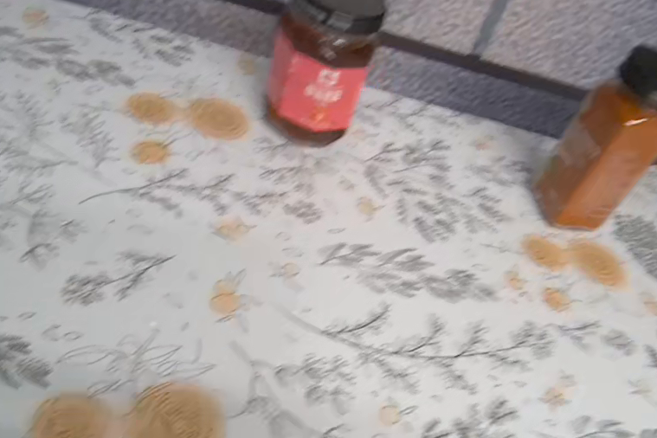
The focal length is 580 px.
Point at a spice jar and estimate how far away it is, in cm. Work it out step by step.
Pixel: (335, 15)
Opposite edges: (274, 42), (367, 68)
Span in the image = √((367 - 274)² + (68 - 42)²) = 97 px
True span ≈ 5.5 cm
Distance from the camera = focal length × true span / span in the image = 580 × 5.5 / 97 = 32.9 cm
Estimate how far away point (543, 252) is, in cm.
38.0
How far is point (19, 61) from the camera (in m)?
0.352
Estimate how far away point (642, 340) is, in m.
0.354
